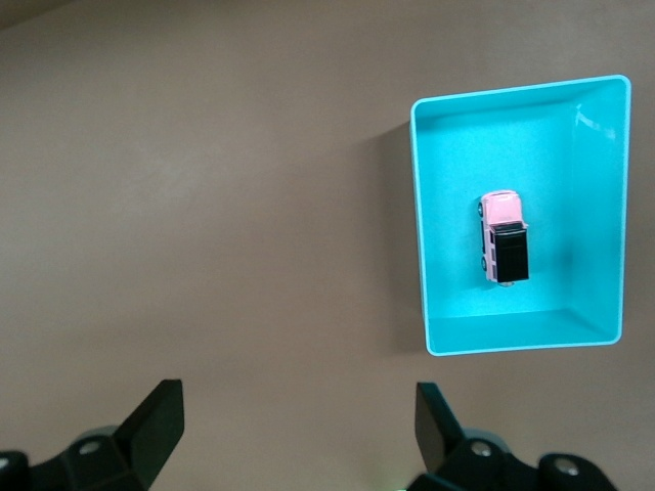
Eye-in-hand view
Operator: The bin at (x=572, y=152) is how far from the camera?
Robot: Around 0.537 metres.
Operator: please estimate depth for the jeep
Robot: Around 0.526 metres.
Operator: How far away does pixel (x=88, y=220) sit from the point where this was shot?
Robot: Around 0.622 metres.
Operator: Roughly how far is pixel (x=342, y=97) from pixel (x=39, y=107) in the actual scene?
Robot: Around 0.458 metres.
